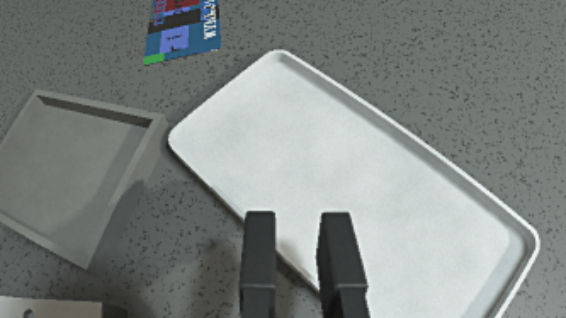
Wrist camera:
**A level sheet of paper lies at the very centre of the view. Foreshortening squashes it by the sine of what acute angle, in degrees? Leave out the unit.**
60

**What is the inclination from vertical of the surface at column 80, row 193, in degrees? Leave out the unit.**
90

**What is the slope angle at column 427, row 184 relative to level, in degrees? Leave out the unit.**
0

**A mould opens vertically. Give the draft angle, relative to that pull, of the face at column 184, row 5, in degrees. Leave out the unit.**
90

